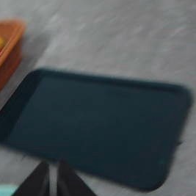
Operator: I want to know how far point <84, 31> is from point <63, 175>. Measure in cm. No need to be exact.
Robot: 53 cm.
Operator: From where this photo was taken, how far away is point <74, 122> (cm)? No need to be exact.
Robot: 47 cm.
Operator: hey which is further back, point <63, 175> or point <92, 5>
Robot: Point <92, 5>.
